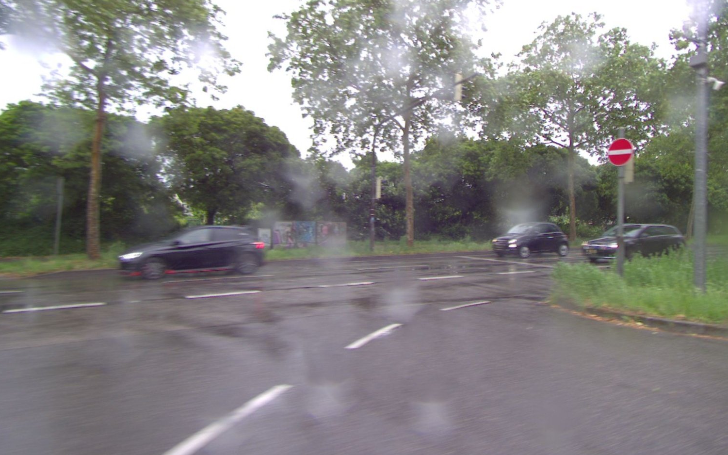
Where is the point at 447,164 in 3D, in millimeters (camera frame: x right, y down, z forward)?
(5368, -3918, 30463)

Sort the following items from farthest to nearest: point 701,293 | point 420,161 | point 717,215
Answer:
point 717,215 → point 420,161 → point 701,293

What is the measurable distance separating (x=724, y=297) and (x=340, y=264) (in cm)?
1358

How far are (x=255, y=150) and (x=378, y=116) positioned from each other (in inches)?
234

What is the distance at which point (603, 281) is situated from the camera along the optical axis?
865 cm

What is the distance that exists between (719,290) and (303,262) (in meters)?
13.5

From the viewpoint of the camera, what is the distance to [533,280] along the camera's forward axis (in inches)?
480

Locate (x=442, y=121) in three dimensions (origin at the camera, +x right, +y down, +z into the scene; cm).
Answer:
(412, -539, 2491)

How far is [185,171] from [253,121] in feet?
12.4

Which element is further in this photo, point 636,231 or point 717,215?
point 717,215

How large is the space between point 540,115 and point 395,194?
10.4 metres

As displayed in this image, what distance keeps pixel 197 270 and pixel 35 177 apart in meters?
10.3

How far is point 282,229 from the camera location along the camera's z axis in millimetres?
24428

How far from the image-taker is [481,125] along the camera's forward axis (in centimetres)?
2277

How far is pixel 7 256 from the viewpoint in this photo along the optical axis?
15775 mm

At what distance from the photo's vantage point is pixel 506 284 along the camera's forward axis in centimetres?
1138

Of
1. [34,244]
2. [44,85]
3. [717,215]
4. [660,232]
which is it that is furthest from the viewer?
[717,215]

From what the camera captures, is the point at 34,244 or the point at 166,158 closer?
the point at 34,244

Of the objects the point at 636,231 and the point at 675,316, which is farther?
the point at 636,231

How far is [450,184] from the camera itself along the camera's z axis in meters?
33.3

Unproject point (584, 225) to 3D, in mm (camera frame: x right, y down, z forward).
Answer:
(17871, -123, 38104)

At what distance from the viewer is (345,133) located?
21.7 m

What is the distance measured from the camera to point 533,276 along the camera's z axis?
12938mm
